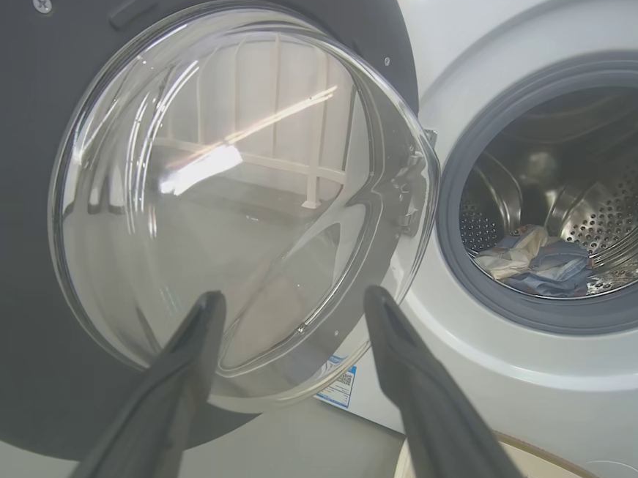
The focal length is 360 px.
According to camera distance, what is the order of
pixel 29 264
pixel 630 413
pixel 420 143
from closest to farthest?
1. pixel 29 264
2. pixel 420 143
3. pixel 630 413

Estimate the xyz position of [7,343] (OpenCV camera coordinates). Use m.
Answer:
(-0.148, 0.050, 0.160)

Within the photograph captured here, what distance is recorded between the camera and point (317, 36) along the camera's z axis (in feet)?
0.708

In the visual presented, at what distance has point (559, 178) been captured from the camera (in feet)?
2.185

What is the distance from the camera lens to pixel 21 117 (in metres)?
0.139

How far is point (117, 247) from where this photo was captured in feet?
0.602

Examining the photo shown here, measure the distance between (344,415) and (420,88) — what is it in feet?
1.811

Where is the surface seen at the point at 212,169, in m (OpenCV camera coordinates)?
(-0.059, -0.038, 0.194)

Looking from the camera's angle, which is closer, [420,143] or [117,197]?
[117,197]

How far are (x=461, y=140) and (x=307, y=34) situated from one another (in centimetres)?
26.8

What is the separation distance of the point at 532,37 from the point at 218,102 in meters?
0.345

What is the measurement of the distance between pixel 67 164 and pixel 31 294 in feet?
0.213

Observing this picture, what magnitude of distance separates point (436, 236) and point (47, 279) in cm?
41.8

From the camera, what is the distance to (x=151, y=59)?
16.9 centimetres

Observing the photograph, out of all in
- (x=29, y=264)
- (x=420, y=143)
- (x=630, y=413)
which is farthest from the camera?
(x=630, y=413)

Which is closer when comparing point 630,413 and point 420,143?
point 420,143

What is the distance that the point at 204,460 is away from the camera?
541 mm

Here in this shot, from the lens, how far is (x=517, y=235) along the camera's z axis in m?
0.618

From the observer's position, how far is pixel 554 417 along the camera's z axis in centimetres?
49.1

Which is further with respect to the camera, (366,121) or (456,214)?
(456,214)

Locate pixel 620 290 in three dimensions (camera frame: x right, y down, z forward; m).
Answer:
(0.374, 0.065, 0.447)

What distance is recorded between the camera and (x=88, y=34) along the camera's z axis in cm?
14.8

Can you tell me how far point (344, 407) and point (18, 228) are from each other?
600 mm
